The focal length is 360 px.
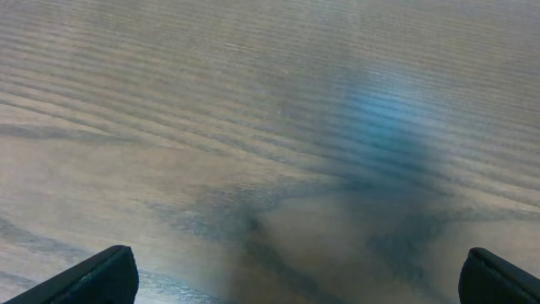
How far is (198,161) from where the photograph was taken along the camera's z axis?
213 mm

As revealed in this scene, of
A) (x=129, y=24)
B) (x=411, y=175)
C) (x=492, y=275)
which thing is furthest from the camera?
(x=129, y=24)

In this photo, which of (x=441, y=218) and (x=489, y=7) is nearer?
(x=441, y=218)

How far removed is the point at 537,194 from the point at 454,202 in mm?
52

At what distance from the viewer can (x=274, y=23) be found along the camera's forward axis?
0.252m

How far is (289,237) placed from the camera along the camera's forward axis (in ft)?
0.637

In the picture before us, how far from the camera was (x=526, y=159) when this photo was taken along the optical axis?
0.208 meters

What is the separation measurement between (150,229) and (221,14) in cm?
15.5

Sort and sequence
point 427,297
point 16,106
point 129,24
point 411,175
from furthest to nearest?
1. point 129,24
2. point 16,106
3. point 411,175
4. point 427,297

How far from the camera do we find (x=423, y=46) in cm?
24.2

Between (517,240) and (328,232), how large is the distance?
0.350 feet

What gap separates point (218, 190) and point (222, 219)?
17 millimetres

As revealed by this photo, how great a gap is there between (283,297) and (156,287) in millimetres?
65

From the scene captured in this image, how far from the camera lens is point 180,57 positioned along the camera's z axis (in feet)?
0.794

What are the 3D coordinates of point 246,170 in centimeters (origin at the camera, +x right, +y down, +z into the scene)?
(-1.3, 1.0, 21.0)

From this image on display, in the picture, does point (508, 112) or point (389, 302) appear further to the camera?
point (508, 112)

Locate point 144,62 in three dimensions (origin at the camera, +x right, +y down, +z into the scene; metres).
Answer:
(-0.083, -0.060, 0.241)

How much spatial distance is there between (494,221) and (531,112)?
0.276 ft

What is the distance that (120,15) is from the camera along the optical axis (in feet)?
0.844

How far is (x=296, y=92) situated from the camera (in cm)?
22.9

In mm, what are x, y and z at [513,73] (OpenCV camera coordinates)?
(169, -54, 232)

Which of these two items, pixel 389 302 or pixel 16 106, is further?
pixel 16 106

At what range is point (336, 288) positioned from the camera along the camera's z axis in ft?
0.602
